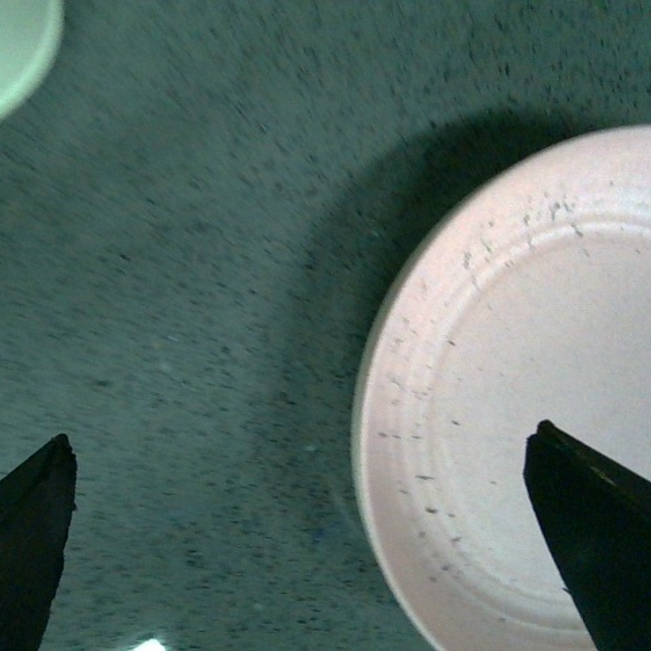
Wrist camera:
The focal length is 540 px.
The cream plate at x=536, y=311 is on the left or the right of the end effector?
right
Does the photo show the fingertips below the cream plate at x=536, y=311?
yes
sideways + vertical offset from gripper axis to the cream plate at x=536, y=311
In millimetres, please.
110 millimeters to the right, 34 millimeters down
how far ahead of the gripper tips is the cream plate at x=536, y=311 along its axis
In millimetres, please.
~119 millimeters
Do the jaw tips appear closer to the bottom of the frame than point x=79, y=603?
no
